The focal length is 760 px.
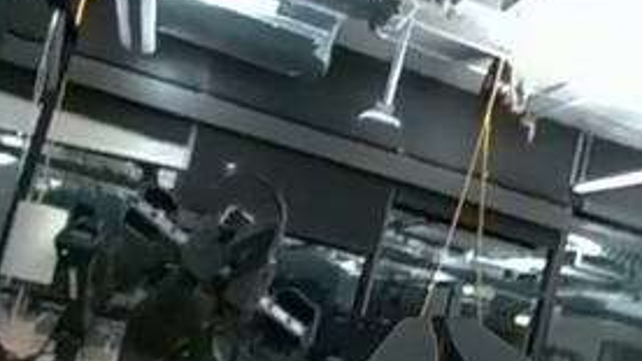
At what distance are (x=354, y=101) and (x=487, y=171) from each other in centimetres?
97.0

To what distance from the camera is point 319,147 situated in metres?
4.727

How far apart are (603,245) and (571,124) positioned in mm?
842

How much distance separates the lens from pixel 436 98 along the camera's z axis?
193.12 inches

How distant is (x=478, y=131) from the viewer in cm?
490.8

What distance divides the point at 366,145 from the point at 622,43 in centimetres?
164.8

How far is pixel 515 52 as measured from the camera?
4227 millimetres

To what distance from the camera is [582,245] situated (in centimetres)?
487.4

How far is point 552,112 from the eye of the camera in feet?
15.555

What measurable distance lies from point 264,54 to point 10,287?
2.432m

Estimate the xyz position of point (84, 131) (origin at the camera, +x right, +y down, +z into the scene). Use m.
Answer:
(-1.346, -0.274, 4.508)

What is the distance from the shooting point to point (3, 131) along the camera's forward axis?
3.813 metres

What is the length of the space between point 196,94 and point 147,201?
162.37 inches

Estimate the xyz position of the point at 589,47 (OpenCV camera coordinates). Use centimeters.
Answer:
(144.3, -70.7, 398.4)

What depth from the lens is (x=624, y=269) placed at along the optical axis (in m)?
4.885

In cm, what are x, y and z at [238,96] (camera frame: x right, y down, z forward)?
(-48.6, -50.2, 470.0)

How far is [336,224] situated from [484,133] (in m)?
1.143

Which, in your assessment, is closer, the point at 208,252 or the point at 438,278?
the point at 208,252

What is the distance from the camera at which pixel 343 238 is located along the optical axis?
15.285 ft
